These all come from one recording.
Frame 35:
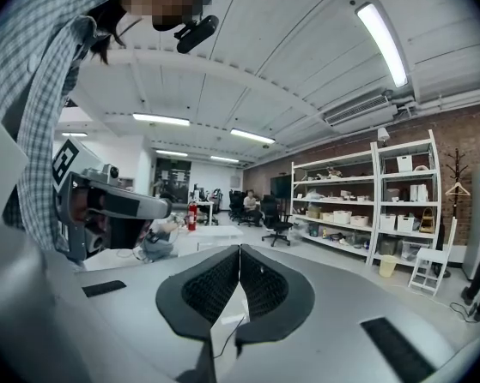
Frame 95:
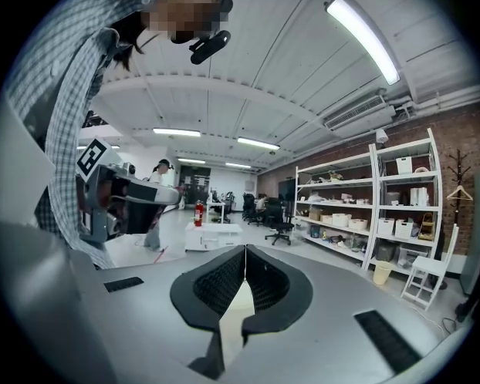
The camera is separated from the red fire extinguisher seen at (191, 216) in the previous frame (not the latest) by 1.94 meters.
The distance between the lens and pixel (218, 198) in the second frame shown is 3.83 meters.
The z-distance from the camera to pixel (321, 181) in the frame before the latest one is 2.48 meters.
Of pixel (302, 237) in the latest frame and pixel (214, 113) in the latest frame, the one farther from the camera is pixel (302, 237) in the latest frame.
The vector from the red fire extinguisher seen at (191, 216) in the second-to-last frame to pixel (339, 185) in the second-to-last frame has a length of 3.14 meters.
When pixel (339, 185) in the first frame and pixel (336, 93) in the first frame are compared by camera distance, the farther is pixel (339, 185) in the first frame.
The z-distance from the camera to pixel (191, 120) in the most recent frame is 2.63 meters.
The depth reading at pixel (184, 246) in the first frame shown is 1.70 meters.
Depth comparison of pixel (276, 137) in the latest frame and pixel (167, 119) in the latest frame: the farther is pixel (276, 137) in the latest frame.
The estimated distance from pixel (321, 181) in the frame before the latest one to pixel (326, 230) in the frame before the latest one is 1.25 meters.
